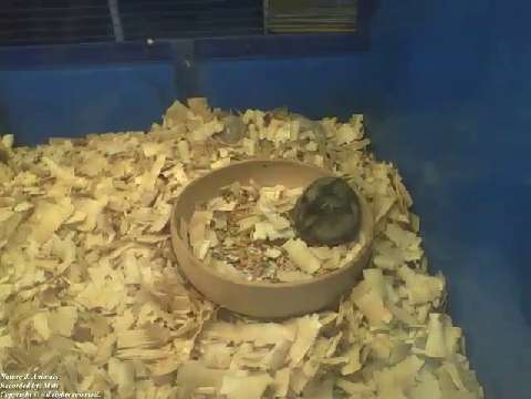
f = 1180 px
> Need depth of the bowl rim from the camera. Report lengths in centimetres. Answer in JSON.
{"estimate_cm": 81.8}
> What's the distance from my viewpoint to the dark gray hamster at pixel (328, 213)? Report lengths in centimetres. Answer in JSON.
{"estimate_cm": 87.0}
> Camera-to-spot at pixel (102, 41) range? Report lengths in centimetres. Answer in JSON.
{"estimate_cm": 95.3}
> How much farther from the viewer is the spot at pixel (219, 73) than the spot at pixel (415, 339)? Report lengths in centimetres. Answer in JSON.
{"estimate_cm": 14.6}
> Depth reading at the spot at pixel (280, 197)? Report lengths in centimetres. Answer in JSON.
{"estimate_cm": 92.1}
